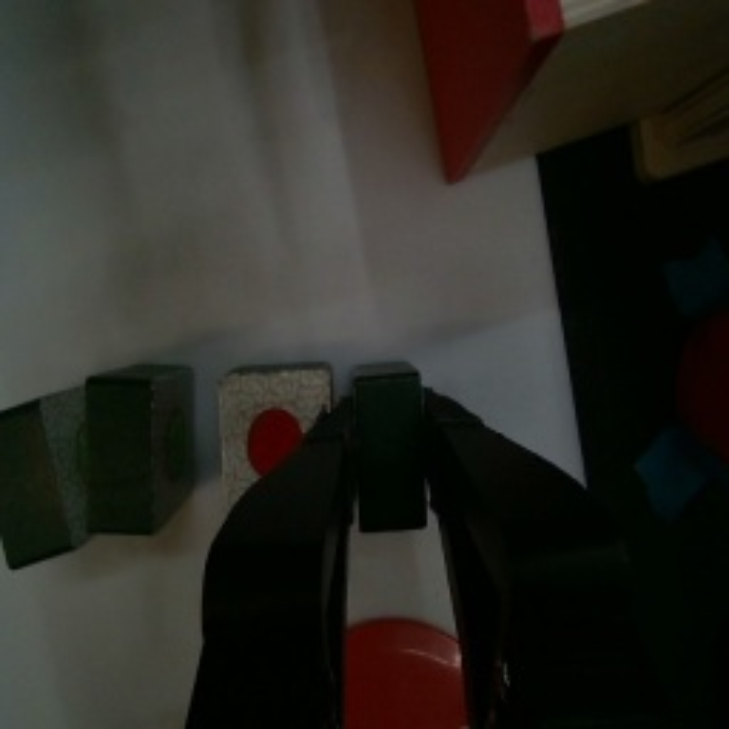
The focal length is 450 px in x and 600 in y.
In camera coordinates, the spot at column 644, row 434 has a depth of 0.16 meters.
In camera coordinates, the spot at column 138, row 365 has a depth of 0.14 meters.
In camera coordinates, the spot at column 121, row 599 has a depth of 0.15 meters.
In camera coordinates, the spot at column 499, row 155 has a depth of 0.13 meters.
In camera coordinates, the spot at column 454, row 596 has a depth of 0.11 meters.
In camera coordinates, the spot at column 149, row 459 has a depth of 0.12 meters.
